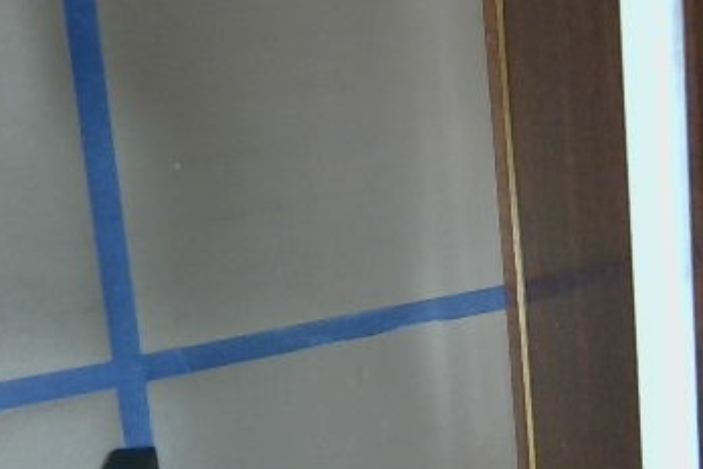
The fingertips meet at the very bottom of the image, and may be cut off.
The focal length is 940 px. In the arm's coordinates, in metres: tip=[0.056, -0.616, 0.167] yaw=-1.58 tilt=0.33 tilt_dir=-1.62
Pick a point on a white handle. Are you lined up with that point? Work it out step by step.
White handle: pixel (657, 203)
Spot straight below the gripper: (238, 230)
Offset right in the image ≈ 0.062 m
Offset up in the image ≈ 0.035 m
Image right, in the arm's axes = (cos(yaw), sin(yaw)) = (cos(-1.58), sin(-1.58)) = (-0.009, -1.000)
Image up, in the arm's axes = (-sin(yaw), cos(yaw)) = (1.000, -0.009)
Move = offset right × image right + offset up × image up = 0.062 × (-0.009, -1.000) + 0.035 × (1.000, -0.009) = (0.034, -0.062) m
New position = tip + move = (0.056, -0.616) + (0.034, -0.062) = (0.090, -0.678) m
Length of the move = √(0.034² + (-0.062)²) = 0.071 m
Lined up (within 0.02 m)? 0.071 ≥ 0.02, so no
